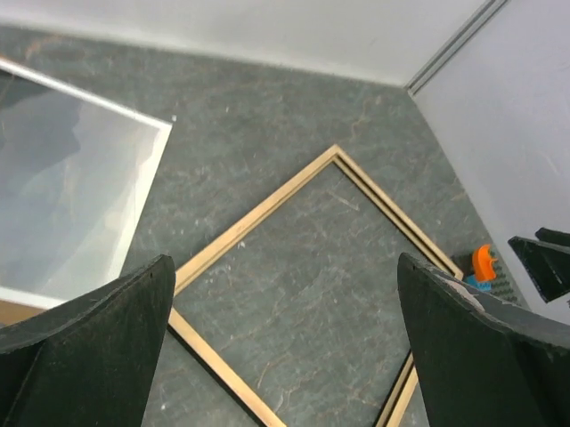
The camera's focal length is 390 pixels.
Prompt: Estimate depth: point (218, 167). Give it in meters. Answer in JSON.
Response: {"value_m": 0.583}

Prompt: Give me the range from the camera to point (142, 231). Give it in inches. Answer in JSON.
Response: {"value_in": 18.9}

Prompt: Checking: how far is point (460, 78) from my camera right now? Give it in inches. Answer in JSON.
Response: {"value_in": 35.7}

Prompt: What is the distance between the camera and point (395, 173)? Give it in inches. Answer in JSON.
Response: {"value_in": 30.8}

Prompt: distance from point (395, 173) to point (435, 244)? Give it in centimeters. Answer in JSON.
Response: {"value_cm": 16.1}

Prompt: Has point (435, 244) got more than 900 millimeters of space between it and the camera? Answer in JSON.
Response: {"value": false}

